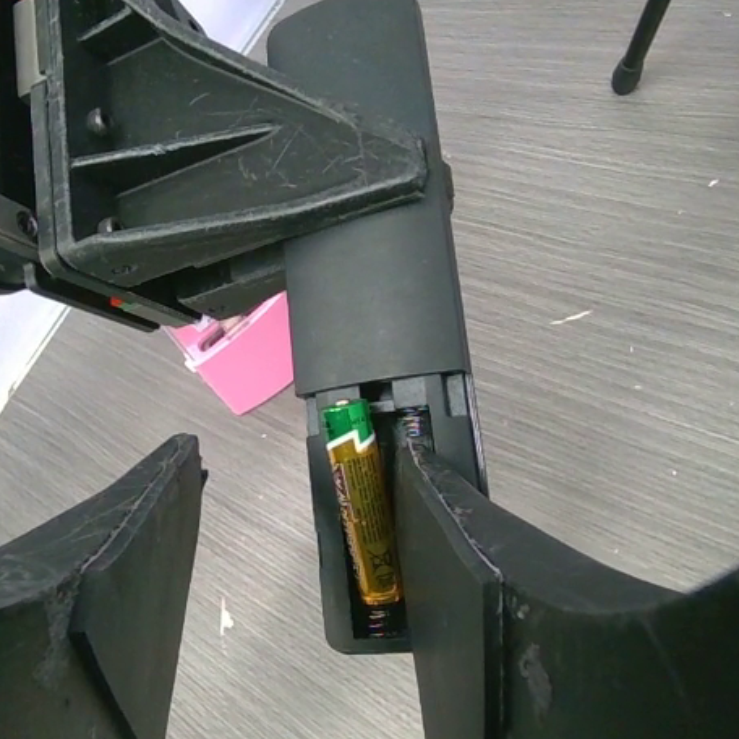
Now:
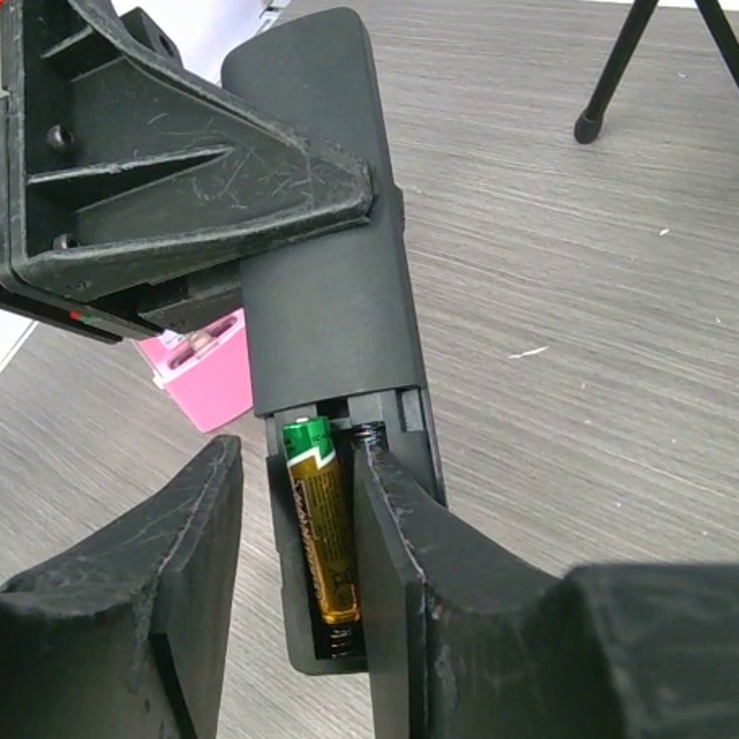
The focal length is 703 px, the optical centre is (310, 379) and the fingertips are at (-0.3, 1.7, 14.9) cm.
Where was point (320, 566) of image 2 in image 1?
[358, 548]
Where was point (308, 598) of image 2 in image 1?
[347, 580]
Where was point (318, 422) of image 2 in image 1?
[358, 405]
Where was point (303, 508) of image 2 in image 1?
[342, 490]
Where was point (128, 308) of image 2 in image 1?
[168, 294]
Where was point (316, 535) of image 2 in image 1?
[355, 517]
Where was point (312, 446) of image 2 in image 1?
[351, 429]
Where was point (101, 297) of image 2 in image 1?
[144, 282]
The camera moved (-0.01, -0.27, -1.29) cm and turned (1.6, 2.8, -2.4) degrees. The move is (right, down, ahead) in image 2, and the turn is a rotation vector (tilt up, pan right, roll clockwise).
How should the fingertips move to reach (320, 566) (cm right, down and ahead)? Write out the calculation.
Match in image 1: (358, 548)
Lens distortion: small
Without the rotation = (358, 548) rotated by (-1.6, -2.8, 2.4) degrees = (316, 570)
Shift in x = 316 − 320 = -4 px, too small to triangulate
Estimated depth ≈ 14.5 cm
Right of the camera = (x − centre x) × depth ÷ focal length = (320 − 310) × 14.5 ÷ 703 = 0.2 cm
Down from the camera = (y − centre y) × depth ÷ focal length = (566 − 379) × 14.5 ÷ 703 = 3.9 cm
From the fingertips = (right, down, depth) − fingertips = (0.2, 3.9, 14.5) − (-0.3, 1.7, 14.9) = (0.5, 2.2, -0.4) cm
Is that point where the fingertips would close? maybe
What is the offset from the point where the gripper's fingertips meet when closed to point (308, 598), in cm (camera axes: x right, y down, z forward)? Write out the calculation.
Match in image 1: (347, 580)
Lens distortion: small
Without the rotation = (347, 580) rotated by (-1.6, -2.8, 2.4) degrees = (304, 602)
Shift in x = 304 − 308 = -4 px, too small to triangulate
Estimated depth ≈ 14.8 cm
Right of the camera = (x − centre x) × depth ÷ focal length = (308 − 310) × 14.8 ÷ 703 = 0.0 cm
Down from the camera = (y − centre y) × depth ÷ focal length = (598 − 379) × 14.8 ÷ 703 = 4.6 cm
From the fingertips = (right, down, depth) − fingertips = (0.0, 4.6, 14.8) − (-0.3, 1.7, 14.9) = (0.3, 2.9, -0.1) cm
Is that point where the fingertips would close? maybe
